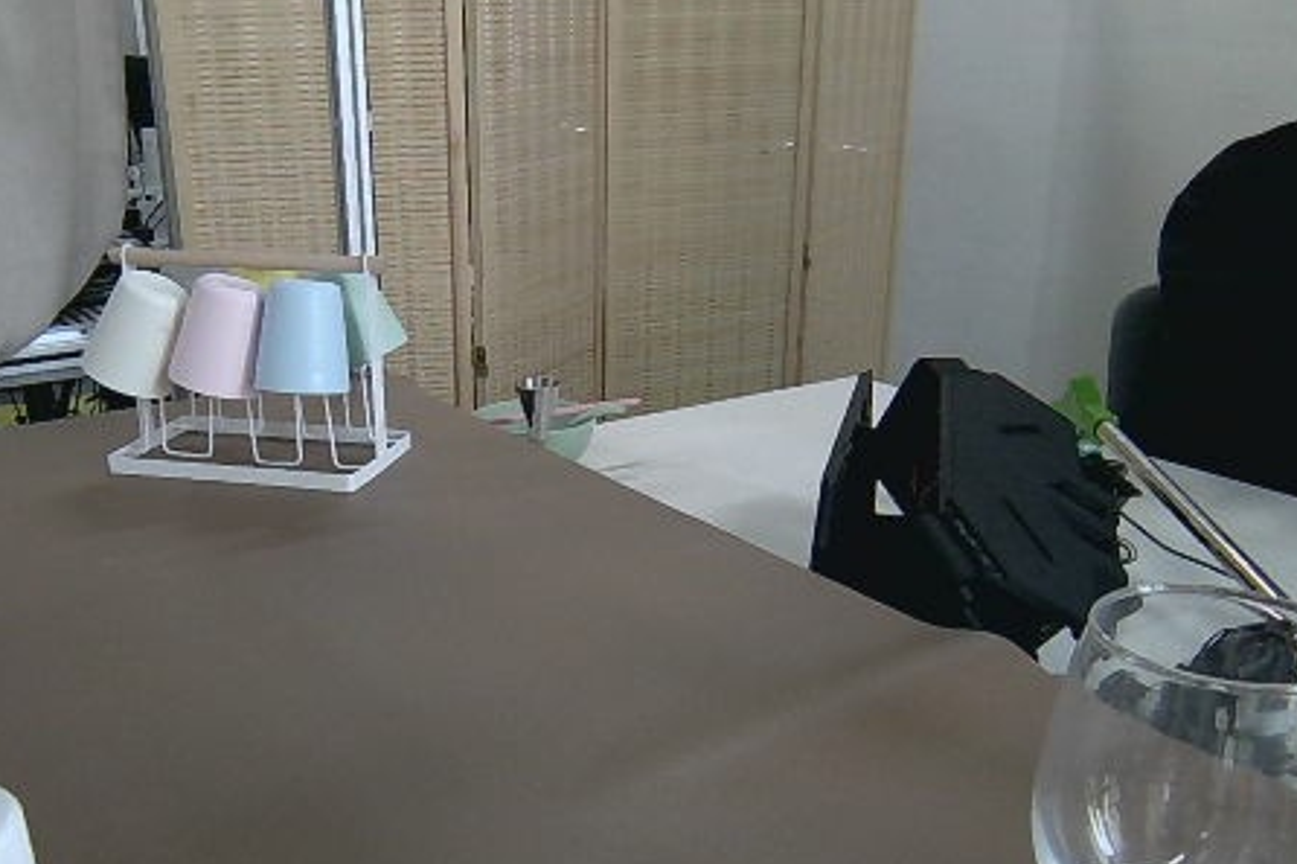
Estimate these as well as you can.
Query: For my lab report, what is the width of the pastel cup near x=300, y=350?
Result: Around 6.5 centimetres.
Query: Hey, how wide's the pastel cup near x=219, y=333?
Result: Around 6.2 centimetres.
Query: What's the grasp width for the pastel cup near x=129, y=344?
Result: Around 6.6 centimetres.
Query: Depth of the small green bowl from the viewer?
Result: Around 141.3 centimetres.
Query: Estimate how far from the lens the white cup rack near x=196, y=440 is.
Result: Around 119.5 centimetres.
